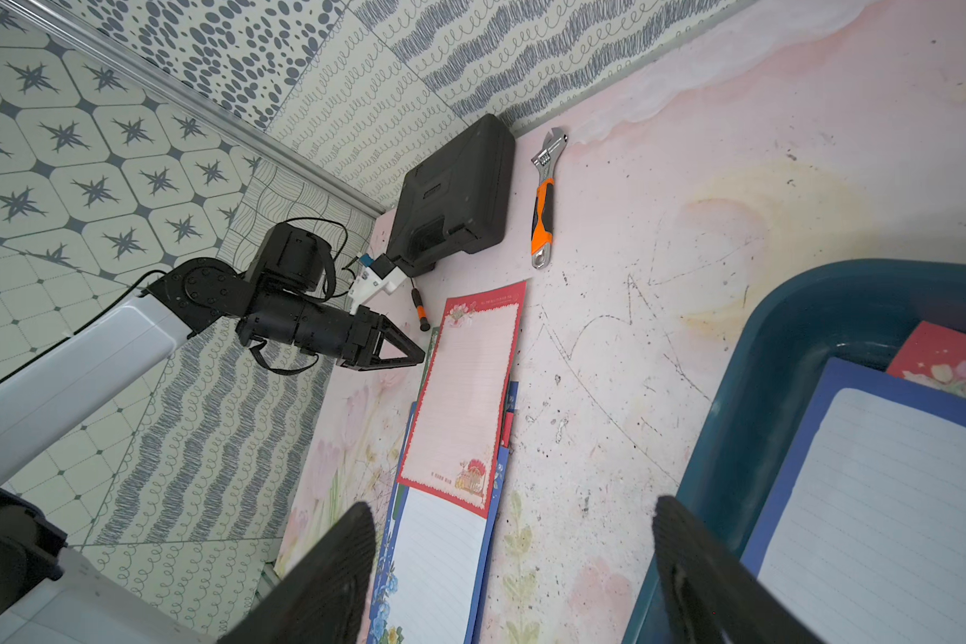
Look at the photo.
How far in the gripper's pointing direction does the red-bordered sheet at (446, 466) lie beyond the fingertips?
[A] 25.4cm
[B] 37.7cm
[A] 25.4cm
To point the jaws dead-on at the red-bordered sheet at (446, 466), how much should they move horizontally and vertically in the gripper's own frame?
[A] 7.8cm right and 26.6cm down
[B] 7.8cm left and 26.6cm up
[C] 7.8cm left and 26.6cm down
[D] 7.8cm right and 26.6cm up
[C] 7.8cm left and 26.6cm down
